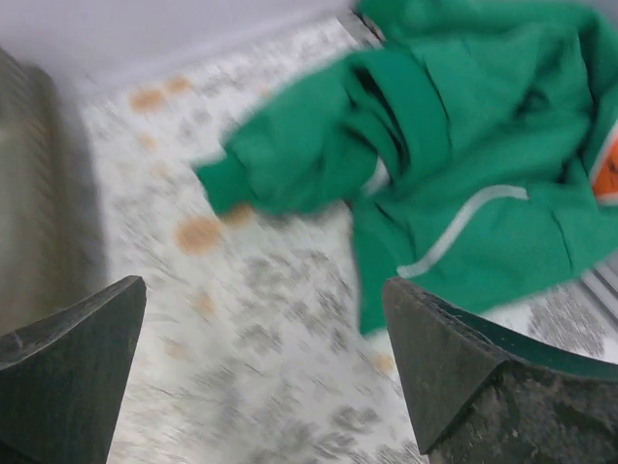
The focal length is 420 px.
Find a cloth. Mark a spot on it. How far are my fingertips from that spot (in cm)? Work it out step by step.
Where the fingertips would meet: pixel (263, 287), depth ≈ 14.9 cm
Cloth: pixel (465, 128), depth ≈ 29.2 cm
Ahead = object depth - fingertip depth = 29.2 - 14.9 = 14.3 cm
Right of the fingertips ≈ 14.1 cm
Down from the fingertips ≈ -9.3 cm
Distance = sqrt(ahead^2 + right^2 + down^2) = sqrt(14.3^2 + 14.1^2 + (-9.3)^2) = 22.1 cm
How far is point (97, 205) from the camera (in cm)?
40.2
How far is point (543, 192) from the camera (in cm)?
28.0
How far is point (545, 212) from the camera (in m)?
0.26
